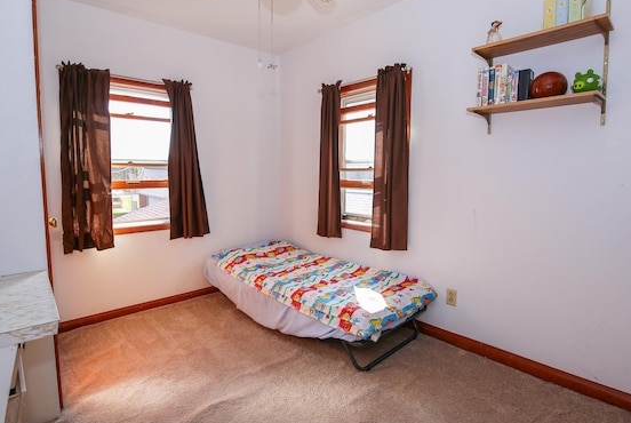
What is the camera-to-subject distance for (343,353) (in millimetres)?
2403

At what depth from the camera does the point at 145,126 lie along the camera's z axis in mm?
3063

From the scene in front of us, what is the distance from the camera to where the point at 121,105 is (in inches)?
115

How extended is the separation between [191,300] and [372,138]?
2.33 m

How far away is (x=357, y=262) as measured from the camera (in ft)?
10.6

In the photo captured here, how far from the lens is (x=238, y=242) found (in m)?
3.75

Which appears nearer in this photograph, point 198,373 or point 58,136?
point 198,373

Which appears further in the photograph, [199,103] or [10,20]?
[199,103]

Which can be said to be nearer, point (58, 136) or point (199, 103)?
point (58, 136)

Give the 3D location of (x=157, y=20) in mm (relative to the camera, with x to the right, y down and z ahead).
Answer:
(-1392, -1685, 2950)

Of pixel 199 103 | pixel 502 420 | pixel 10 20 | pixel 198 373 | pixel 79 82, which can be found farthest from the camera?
pixel 199 103

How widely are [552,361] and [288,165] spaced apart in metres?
2.84

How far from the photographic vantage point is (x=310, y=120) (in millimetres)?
3549

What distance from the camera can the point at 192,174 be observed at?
10.5ft

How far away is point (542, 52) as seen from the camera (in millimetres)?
2012

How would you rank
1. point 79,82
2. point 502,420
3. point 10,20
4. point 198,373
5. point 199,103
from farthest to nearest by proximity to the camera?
point 199,103, point 79,82, point 198,373, point 502,420, point 10,20

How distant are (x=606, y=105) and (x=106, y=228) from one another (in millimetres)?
3432

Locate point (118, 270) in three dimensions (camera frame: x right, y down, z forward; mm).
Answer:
(-1706, 507, 2968)

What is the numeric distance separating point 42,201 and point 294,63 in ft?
9.14

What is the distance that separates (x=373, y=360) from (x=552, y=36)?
2.19 m

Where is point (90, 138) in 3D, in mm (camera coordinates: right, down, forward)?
(-1762, -571, 2654)

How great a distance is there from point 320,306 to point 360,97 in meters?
1.90

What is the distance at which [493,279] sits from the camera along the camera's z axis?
2.33 metres
